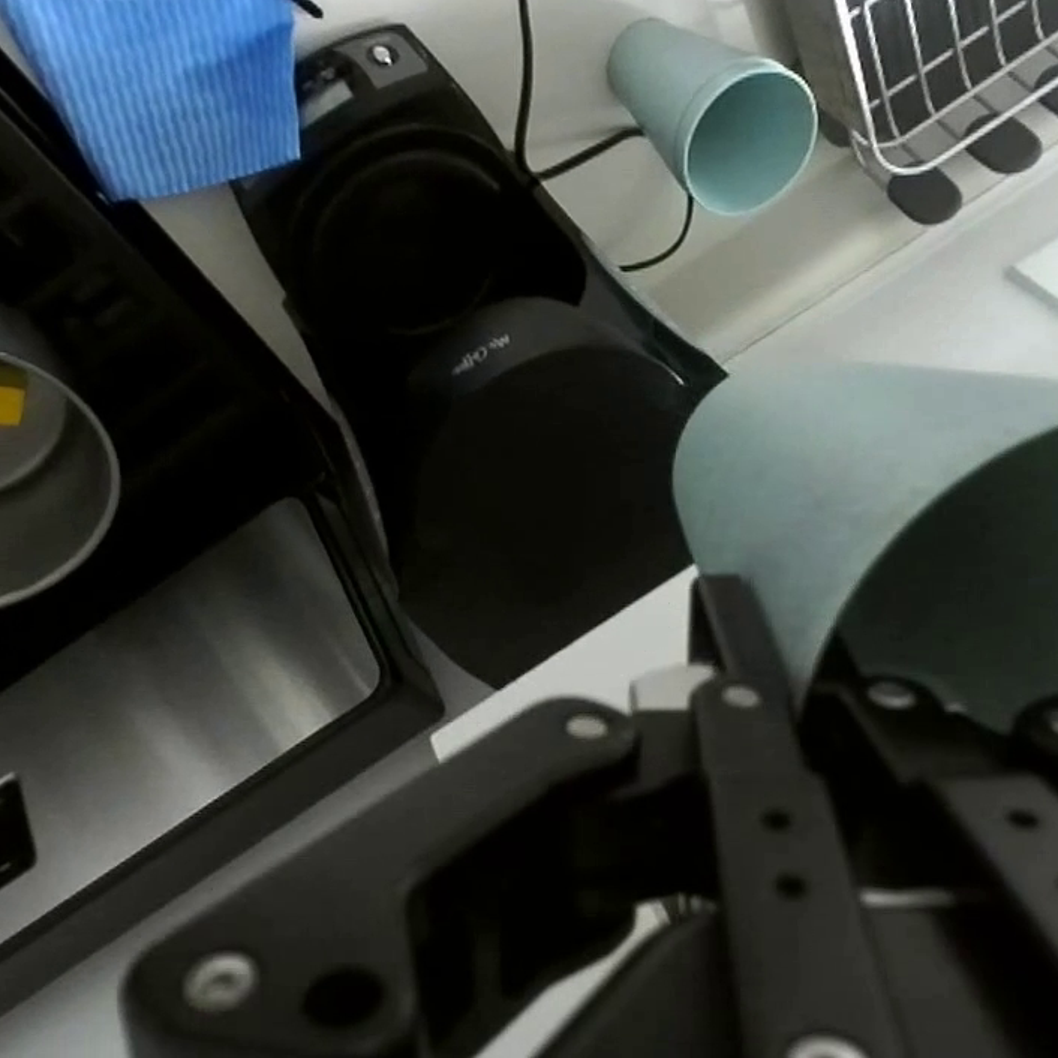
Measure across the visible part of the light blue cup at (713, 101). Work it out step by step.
Physical size ≈ 7.8 cm
Edge pixels: (658, 152), (762, 57)
Size in the image = sqrt((762 - 658)^2 + (152 - 57)^2) = 141 px
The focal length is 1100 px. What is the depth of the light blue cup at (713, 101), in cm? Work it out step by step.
Depth = focal length * physical size / size in the image = 1100 * 7.8 / 141 = 60.9 cm
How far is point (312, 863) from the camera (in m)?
0.098
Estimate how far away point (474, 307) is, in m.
0.756
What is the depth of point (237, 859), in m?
0.690
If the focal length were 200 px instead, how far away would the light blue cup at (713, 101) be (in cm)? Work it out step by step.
Depth = focal length * physical size / size in the image = 200 * 7.8 / 141 = 11.1 cm
